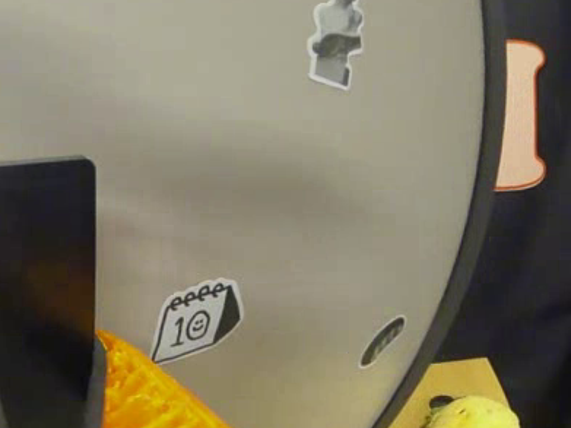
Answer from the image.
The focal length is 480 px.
> Depth to point (212, 301), please. Tell me briefly.
It's 18.0 cm away.
> How far does the camera sit from point (211, 133)? Tell me briefly.
Approximately 15.8 cm.
> What's the range from the camera to point (203, 140)? Tell me briefly.
Close to 15.6 cm.
> point (88, 335) further from lens than point (336, 5)
no
> Does point (241, 308) or point (340, 270) sit farther from the camera? Tell me briefly.
Point (340, 270), by depth.
> Report the point-to-point distance between point (203, 140) and point (88, 335). Tell me briefly.
8.2 cm
